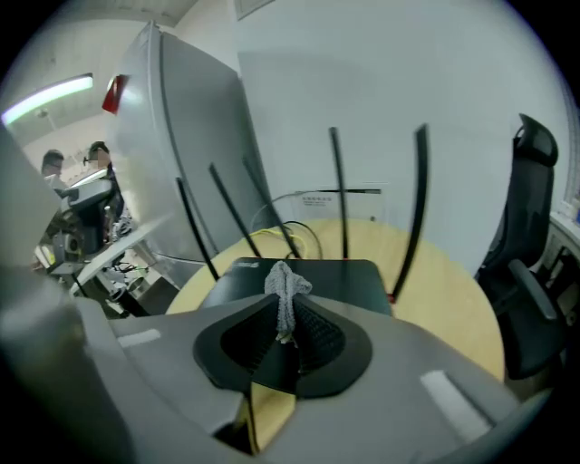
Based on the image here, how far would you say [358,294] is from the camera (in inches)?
5.52

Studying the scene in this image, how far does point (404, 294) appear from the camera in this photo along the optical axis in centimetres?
15.8

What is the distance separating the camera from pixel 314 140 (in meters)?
0.367

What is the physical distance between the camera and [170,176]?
264 millimetres

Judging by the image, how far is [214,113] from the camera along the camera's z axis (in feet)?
1.235

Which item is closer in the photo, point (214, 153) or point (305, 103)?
point (305, 103)

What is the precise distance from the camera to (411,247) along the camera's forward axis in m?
0.108

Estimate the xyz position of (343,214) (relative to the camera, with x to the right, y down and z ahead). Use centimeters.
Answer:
(7.5, -2.0, 18.1)

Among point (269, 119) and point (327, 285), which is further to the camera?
point (269, 119)

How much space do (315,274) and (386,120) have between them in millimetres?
413

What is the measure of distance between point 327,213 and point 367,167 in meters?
0.190

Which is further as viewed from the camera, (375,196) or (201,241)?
(375,196)

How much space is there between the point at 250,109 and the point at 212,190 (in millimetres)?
322

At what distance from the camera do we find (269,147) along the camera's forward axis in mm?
439

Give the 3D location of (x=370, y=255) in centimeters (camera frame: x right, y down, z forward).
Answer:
(16.6, 5.4, 25.3)

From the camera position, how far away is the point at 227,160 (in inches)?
18.55

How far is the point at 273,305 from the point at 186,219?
1.173 feet

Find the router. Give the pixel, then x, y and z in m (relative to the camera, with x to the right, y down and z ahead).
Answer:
(340,276), at (0.068, 0.064, 0.170)

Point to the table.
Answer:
(449, 304)
